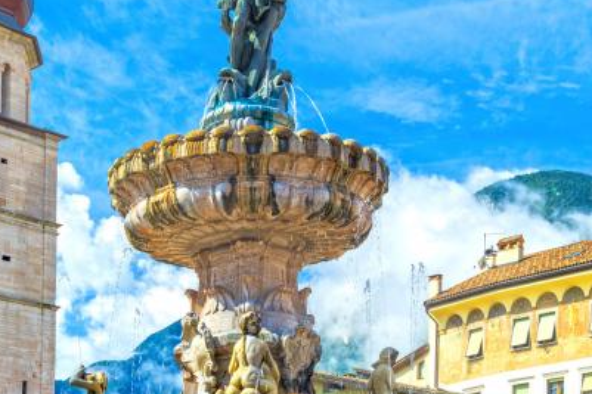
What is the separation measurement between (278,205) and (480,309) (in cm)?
3663

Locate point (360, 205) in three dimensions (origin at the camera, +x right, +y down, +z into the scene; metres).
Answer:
(0.63, 0.09, 16.68)

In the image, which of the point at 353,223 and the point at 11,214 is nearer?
the point at 353,223

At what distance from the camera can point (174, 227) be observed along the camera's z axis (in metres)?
16.3

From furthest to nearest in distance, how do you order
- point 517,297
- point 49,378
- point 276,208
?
point 49,378, point 517,297, point 276,208

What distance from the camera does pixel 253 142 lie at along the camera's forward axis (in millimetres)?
15696

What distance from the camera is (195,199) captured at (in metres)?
15.9

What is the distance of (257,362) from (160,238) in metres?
2.09

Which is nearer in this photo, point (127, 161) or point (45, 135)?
point (127, 161)

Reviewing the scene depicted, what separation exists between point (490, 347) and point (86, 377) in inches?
1474

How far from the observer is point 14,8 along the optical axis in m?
71.7

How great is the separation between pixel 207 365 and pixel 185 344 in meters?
0.51

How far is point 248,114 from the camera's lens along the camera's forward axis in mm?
16677

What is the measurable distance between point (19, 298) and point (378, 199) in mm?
50488

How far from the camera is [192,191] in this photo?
52.4 feet

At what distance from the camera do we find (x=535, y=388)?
163 ft

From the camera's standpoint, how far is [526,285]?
50.4 m

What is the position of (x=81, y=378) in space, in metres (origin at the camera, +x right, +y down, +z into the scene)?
(-1.84, 1.56, 14.74)

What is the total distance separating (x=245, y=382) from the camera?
589 inches

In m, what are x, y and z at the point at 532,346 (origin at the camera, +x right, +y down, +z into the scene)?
(6.89, 4.35, 50.10)

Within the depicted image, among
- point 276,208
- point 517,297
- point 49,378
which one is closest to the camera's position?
point 276,208

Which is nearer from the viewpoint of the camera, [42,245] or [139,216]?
[139,216]

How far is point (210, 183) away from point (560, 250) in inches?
1468
